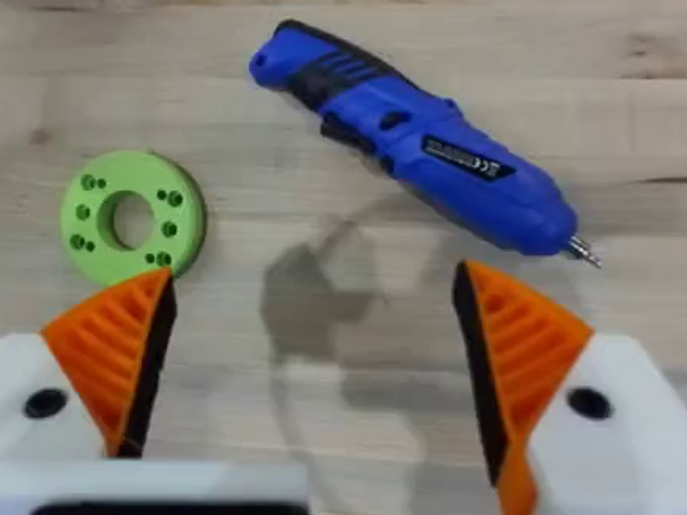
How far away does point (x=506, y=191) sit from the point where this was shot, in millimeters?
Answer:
321 mm.
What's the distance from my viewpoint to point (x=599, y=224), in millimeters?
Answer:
357 mm.
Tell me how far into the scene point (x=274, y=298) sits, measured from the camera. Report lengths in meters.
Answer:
0.368 m.
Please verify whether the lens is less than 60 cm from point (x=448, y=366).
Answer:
Yes.
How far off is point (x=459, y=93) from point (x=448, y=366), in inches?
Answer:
6.6 in.
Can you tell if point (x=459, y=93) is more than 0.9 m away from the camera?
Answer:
No.
